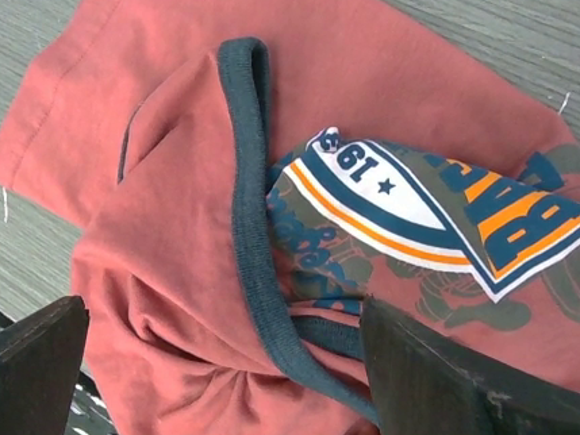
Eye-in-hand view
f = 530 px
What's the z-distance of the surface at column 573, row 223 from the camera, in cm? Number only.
21.8
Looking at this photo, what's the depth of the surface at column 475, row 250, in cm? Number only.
22.1
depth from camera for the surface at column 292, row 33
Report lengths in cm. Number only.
27.4
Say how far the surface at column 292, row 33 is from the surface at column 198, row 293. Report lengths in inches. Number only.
5.5
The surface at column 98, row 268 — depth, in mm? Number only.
266
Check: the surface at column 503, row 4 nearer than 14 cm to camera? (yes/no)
no
